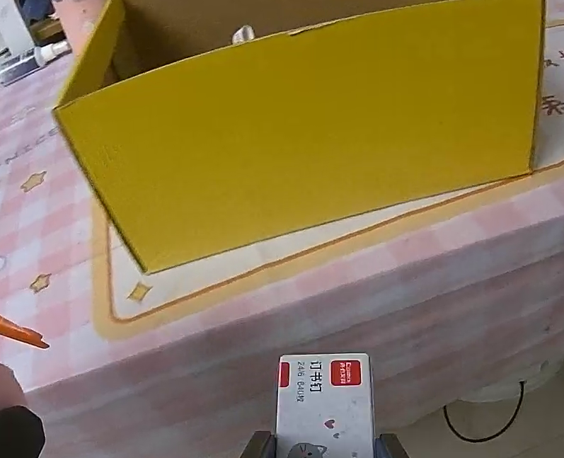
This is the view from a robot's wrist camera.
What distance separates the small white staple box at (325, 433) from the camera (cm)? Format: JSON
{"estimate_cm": 13.3}
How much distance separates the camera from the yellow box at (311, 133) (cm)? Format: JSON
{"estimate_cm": 26.1}
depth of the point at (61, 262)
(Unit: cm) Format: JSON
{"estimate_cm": 34.0}
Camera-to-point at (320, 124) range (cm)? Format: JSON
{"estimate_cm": 25.9}
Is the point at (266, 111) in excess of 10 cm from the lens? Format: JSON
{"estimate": true}
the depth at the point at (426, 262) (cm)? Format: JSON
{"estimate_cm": 27.2}
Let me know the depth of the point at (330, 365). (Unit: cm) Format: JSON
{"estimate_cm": 15.1}
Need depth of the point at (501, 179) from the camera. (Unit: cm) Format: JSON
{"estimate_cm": 30.1}
